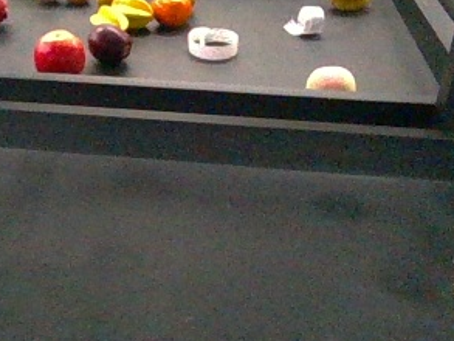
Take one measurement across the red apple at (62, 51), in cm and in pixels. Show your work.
Real size ~ 8.7 cm
Opposite edges: (34, 51), (84, 51)
Size in the image = 84 - 34 = 50 px
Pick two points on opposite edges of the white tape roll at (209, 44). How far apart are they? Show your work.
Real size ~ 9.3 cm
Opposite edges: (189, 43), (237, 43)
Size in the image = 237 - 189 = 48 px
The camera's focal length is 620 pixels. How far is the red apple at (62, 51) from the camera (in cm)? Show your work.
Depth = focal length * real size / size in the image = 620 * 8.7 / 50 = 107.9 cm
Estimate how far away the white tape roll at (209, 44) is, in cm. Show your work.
Depth = focal length * real size / size in the image = 620 * 9.3 / 48 = 120.1 cm
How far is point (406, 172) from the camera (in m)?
0.845
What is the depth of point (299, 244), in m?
0.739
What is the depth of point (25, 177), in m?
0.861
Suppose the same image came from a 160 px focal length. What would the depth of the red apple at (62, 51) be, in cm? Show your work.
Depth = focal length * real size / size in the image = 160 * 8.7 / 50 = 27.8 cm
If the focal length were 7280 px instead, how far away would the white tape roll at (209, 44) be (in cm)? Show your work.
Depth = focal length * real size / size in the image = 7280 * 9.3 / 48 = 1410.5 cm
